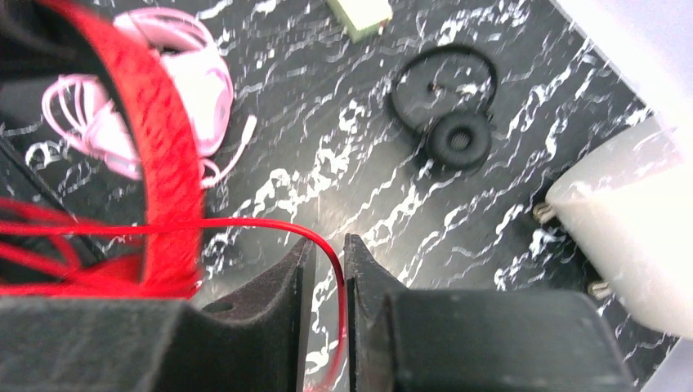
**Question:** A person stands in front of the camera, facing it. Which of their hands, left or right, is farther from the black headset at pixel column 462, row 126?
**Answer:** right

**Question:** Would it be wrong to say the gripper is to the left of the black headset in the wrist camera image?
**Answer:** no

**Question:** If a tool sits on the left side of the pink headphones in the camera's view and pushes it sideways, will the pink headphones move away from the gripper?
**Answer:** no

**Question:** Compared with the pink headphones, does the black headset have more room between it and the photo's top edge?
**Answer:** yes

